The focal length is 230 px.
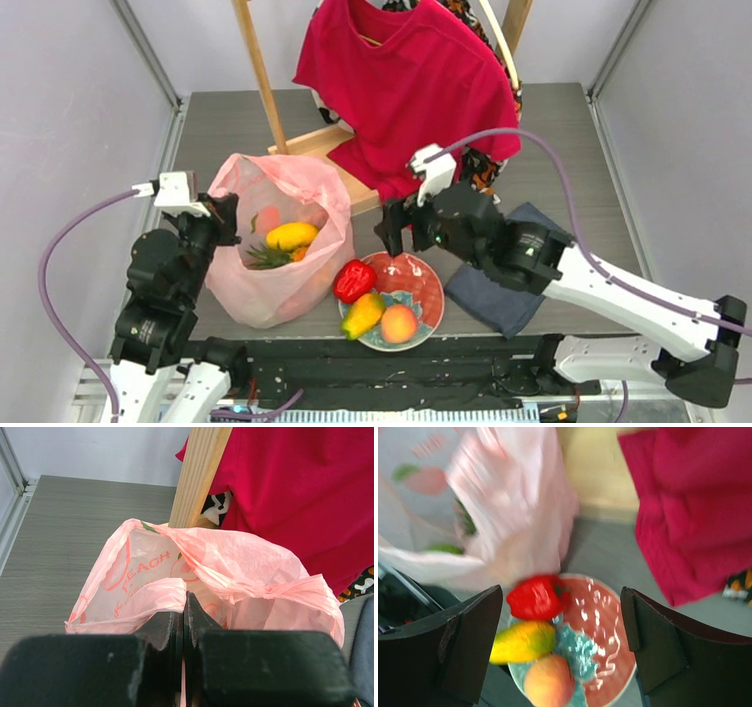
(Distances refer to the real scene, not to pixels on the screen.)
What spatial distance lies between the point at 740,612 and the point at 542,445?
1.233 feet

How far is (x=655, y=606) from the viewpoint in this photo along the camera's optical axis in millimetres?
107

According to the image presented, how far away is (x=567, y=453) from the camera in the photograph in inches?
19.13

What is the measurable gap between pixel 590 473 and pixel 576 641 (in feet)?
1.07

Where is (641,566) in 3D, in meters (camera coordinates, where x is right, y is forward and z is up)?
(0.132, 0.401, 0.000)

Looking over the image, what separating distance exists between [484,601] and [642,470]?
0.42m

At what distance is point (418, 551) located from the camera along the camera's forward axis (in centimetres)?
41.0

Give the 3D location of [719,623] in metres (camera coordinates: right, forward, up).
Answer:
(0.240, 0.356, -0.089)

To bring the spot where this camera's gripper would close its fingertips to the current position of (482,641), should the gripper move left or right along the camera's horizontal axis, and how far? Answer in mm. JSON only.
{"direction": "left", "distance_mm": 40}

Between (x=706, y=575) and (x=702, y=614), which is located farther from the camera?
(x=702, y=614)

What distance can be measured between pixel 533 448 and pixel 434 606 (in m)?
0.39

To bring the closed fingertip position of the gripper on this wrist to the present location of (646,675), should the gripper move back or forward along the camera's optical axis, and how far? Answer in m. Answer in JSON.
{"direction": "back", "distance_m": 0.041}

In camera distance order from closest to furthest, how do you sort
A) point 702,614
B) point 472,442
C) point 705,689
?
point 705,689
point 472,442
point 702,614

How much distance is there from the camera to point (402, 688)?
2.52 inches

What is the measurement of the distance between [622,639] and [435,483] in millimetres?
407

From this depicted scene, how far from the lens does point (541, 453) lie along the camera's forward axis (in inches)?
8.38

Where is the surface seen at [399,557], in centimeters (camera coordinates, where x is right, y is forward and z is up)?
(-17.5, 23.8, 1.0)

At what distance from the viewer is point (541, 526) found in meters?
0.27

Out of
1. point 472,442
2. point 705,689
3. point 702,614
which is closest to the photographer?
point 705,689

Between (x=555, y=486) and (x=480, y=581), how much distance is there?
0.19 meters

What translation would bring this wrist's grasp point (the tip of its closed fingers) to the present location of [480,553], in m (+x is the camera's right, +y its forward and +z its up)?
(-0.079, 0.067, 0.030)

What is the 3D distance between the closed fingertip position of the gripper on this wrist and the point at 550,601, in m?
0.19

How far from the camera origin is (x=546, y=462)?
0.727 ft

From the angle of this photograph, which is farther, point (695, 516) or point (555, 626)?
point (555, 626)

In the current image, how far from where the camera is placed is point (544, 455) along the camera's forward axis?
21.7cm

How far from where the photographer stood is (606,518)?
1.394 feet

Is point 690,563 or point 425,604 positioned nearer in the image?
point 690,563
